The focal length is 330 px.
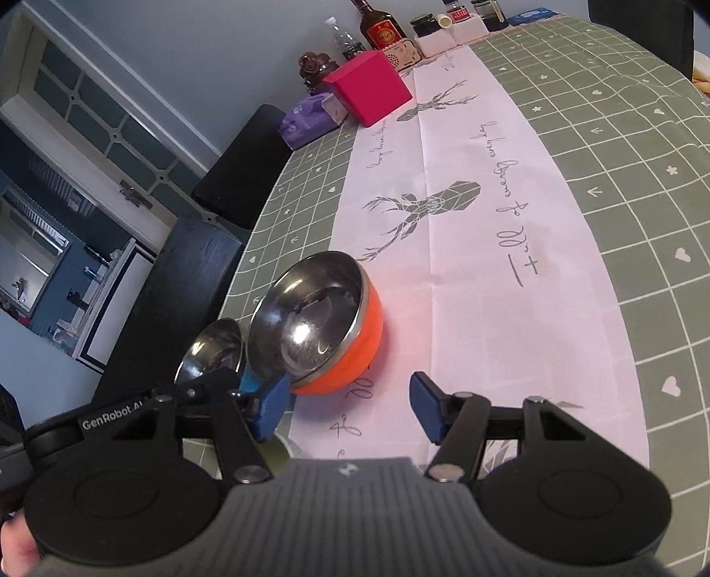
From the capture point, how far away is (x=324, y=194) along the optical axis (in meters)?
0.52

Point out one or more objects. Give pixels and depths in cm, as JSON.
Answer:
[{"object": "blue bowl", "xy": [213, 350], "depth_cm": 35.0}, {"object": "orange bowl", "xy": [328, 328], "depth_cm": 28.3}]

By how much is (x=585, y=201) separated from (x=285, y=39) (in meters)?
0.92

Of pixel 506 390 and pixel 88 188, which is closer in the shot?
pixel 506 390

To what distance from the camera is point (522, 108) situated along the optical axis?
0.35 metres

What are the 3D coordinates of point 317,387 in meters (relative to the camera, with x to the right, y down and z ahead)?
(-0.024, 0.066, 0.241)

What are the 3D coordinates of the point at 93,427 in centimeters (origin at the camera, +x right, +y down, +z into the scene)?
(-12.3, 6.2, 11.5)

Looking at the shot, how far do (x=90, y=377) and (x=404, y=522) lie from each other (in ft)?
5.88

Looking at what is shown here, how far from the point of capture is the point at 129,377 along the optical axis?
0.41m

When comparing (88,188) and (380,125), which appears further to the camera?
(88,188)

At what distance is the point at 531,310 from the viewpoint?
0.737ft

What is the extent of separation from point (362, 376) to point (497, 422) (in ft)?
0.70

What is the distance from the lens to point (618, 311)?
179 millimetres

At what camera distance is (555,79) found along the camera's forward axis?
34.5 centimetres

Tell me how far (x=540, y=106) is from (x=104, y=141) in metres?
1.85

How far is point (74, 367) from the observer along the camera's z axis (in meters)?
1.18

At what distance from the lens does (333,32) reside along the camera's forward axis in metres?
0.69

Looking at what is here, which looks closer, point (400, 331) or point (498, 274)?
point (498, 274)
